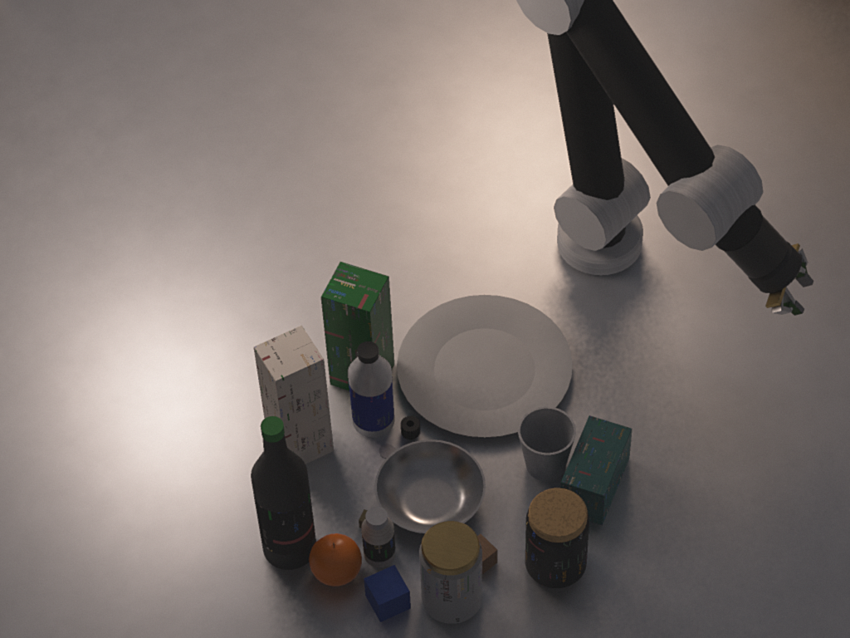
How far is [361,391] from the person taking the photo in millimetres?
3028

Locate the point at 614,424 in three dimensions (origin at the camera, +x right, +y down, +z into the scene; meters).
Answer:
(0.268, 0.149, 3.025)

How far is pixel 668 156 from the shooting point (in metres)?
2.913

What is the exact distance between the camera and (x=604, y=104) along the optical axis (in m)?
3.075

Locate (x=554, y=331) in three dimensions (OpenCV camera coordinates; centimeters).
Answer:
(19.3, 1.8, 320.5)

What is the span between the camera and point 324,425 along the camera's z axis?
3.042 metres

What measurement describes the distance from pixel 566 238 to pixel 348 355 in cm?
42.0

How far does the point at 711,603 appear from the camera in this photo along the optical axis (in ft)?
9.635

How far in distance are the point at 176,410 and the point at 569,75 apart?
75.4 cm

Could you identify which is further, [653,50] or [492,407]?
[653,50]

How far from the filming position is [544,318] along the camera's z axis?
10.562 ft

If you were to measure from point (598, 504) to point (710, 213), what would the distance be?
17.14 inches

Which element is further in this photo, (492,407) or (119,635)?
(492,407)

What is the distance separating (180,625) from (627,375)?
0.755m

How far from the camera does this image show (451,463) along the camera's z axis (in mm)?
3068

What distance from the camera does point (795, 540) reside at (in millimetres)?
2994

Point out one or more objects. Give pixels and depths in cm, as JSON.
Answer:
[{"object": "bottle", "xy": [282, 500], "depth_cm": 284.3}, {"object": "box", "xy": [296, 391], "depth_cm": 294.6}]

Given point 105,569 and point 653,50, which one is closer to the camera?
point 105,569
